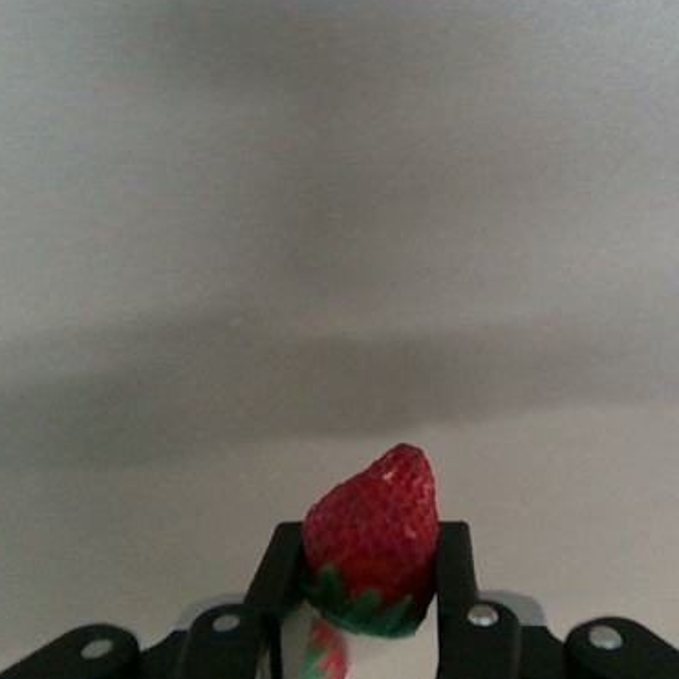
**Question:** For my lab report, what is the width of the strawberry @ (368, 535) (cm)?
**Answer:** approx. 2.8 centimetres

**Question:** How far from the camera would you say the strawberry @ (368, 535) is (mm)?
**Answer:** approx. 143 millimetres

